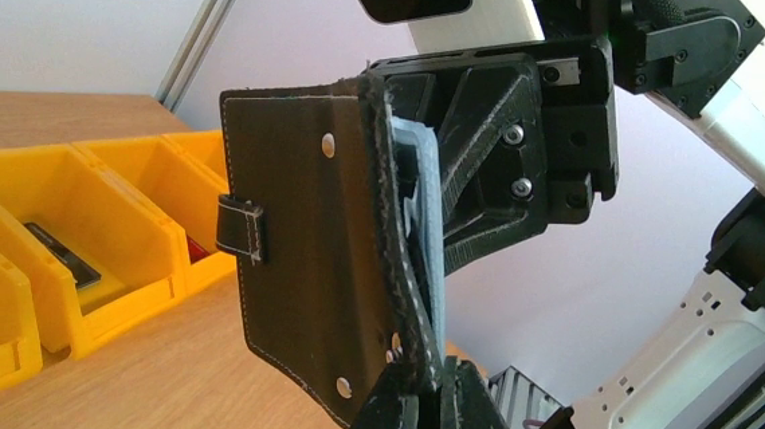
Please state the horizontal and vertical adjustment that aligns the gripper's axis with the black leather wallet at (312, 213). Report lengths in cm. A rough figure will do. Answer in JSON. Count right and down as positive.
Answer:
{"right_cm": -3, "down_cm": -2}
